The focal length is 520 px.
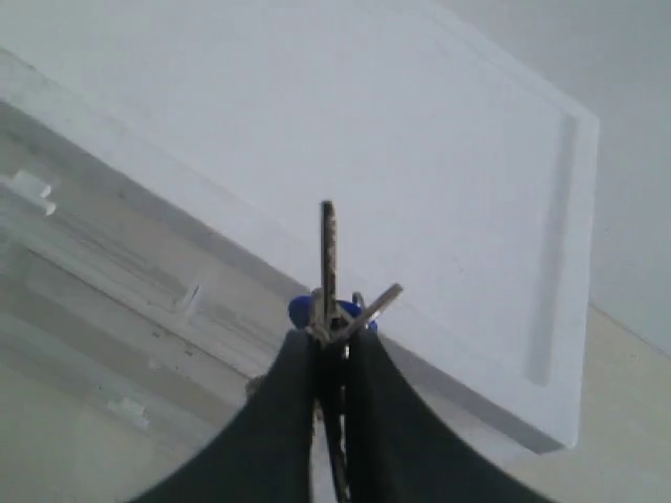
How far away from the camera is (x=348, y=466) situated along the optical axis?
0.283 feet

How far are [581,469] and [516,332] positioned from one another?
36.5 centimetres

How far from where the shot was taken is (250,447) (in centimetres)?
7.0

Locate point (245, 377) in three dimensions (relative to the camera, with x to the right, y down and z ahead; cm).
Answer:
(-7.2, 12.2, 42.3)

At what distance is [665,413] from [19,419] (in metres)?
0.65

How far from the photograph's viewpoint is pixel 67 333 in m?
0.39

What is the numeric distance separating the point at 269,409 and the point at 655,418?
0.66 m

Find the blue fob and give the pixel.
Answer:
[305,308]

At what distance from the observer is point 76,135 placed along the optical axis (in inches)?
8.20

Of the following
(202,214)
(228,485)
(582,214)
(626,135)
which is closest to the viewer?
(228,485)

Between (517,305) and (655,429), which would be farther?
(655,429)

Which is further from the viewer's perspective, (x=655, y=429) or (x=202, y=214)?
(x=655, y=429)

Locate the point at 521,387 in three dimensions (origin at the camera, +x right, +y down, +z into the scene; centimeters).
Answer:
(8.3, 7.1, 23.1)

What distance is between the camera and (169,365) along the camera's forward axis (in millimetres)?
405

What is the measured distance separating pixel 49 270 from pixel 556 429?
35.3 centimetres

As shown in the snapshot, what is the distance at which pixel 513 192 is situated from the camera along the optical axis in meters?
0.30

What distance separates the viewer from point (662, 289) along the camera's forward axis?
1.928 ft

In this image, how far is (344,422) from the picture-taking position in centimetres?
9.1
